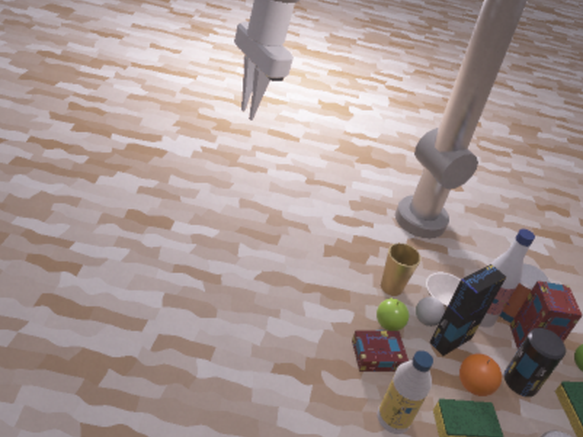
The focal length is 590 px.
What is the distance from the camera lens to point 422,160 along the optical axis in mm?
1317

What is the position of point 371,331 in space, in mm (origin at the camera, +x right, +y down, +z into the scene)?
(149, 209, 1109)

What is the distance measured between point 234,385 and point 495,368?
45.4cm

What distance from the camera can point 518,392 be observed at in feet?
3.581

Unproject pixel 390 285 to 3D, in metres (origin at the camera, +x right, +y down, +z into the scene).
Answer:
(0.202, 0.135, 1.211)

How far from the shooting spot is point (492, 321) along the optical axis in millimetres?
1200

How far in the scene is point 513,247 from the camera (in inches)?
43.26

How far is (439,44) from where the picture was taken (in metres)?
2.343

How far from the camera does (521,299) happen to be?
1184 mm

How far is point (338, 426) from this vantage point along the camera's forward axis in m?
0.988

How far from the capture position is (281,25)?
872 mm

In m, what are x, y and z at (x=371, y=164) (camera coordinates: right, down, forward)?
(0.217, -0.146, 1.587)

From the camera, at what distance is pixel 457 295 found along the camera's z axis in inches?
41.63
